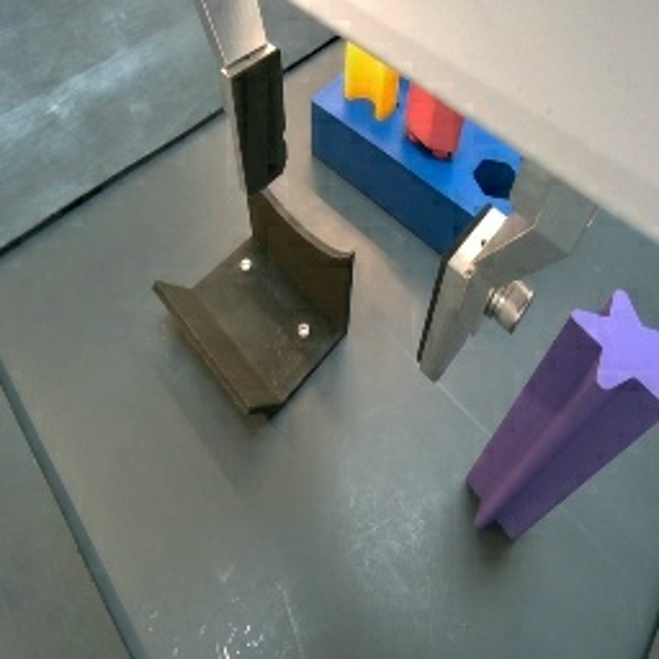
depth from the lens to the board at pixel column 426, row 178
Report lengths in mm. Approx. 358 mm.
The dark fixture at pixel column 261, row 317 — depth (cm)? Approx. 34.3 cm.
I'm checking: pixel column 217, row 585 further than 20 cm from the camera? Yes.
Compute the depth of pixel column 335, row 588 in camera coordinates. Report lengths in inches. Approx. 10.2 in.
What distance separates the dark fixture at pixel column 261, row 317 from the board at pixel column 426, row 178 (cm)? Approx. 17.3 cm.
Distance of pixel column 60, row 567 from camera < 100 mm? No.
